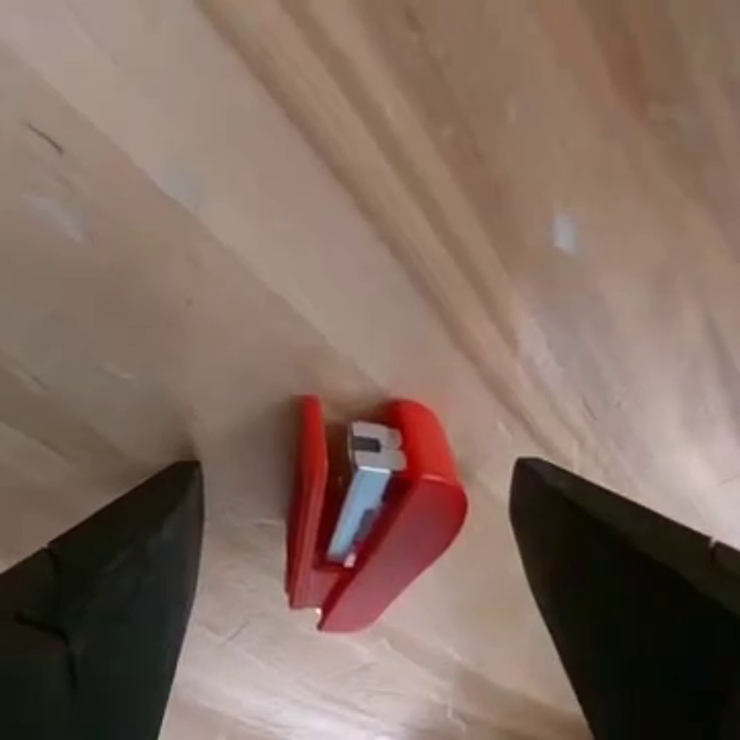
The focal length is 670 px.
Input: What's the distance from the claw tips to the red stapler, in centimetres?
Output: 0.8
